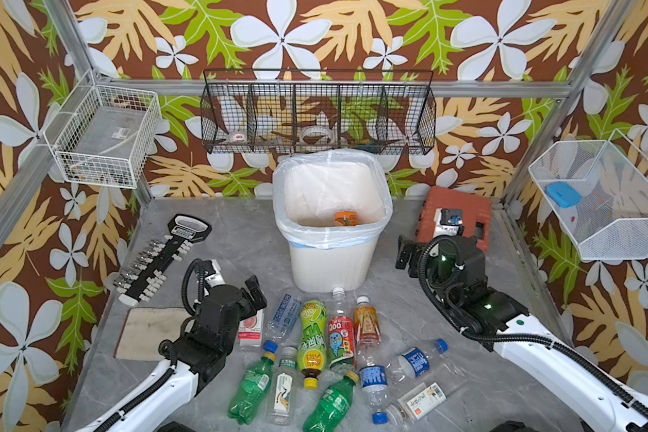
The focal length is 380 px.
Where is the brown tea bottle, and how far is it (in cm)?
(367, 327), 88.7 cm
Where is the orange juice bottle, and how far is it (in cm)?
(345, 218), 99.9 cm
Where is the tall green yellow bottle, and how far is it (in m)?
(312, 339), 0.861 m
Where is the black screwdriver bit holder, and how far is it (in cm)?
(149, 268), 104.3 cm
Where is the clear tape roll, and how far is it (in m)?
(313, 133), 1.000 m
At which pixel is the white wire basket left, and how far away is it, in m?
(103, 135), 0.867 m
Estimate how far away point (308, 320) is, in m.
0.90
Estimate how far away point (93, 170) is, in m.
0.79
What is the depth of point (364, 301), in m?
0.96
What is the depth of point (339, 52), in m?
0.89
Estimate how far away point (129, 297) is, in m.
0.99
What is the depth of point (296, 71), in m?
0.93
